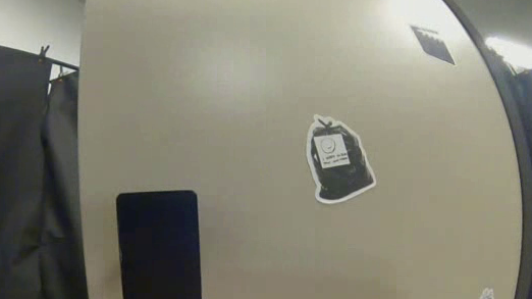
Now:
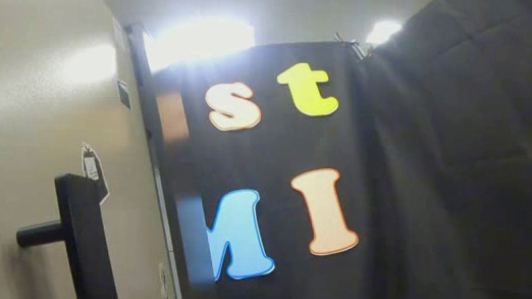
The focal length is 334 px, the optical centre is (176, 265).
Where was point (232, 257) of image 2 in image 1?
hidden
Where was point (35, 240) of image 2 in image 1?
moved
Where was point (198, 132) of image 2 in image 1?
hidden
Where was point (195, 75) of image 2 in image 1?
hidden
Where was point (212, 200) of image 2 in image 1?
hidden
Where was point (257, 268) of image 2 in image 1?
hidden
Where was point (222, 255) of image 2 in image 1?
hidden
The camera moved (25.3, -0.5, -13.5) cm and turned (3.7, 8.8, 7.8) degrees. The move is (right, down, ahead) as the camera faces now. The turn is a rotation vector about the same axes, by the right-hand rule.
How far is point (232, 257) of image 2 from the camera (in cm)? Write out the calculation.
Match in image 1: hidden, so can't triangulate
Depth by eye: about 103.8 cm
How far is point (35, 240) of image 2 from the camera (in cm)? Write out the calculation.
Match in image 1: it moved, so can't triangulate
Depth by eye: about 13.6 cm
